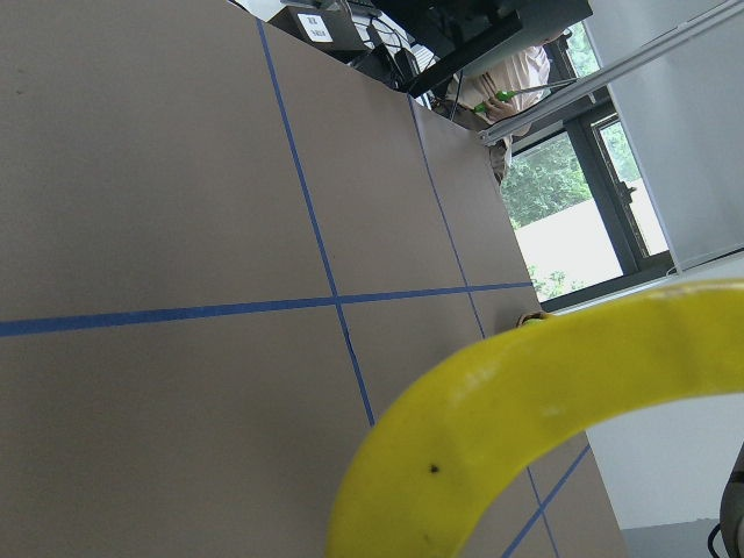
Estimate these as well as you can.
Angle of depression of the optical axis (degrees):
31
